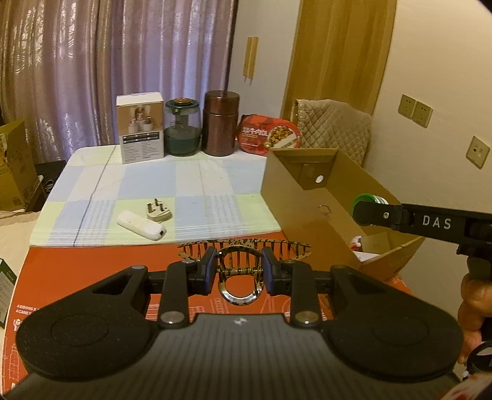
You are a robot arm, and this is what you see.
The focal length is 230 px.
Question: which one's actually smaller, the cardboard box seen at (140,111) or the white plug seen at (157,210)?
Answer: The white plug

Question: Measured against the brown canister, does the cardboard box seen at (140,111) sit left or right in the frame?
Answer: Left

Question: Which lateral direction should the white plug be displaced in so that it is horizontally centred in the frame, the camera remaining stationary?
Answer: Right

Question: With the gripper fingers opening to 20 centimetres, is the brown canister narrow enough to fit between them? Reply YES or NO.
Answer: YES

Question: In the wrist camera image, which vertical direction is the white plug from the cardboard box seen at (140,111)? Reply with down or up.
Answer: Down

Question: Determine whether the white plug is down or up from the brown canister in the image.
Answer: Down

